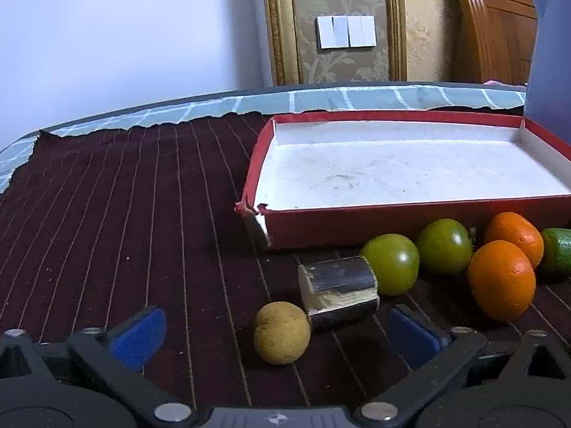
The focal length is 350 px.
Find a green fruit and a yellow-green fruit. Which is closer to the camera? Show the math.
Green fruit: pixel (391, 256), depth: about 18.0 cm
Yellow-green fruit: pixel (281, 323), depth: about 15.4 cm
Comparison: 15.4 < 18.0
Answer: yellow-green fruit
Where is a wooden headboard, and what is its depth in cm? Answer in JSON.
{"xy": [498, 13], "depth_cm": 87.2}
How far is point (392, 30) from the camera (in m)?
0.868
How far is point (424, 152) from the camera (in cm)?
34.0
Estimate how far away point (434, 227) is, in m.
0.193
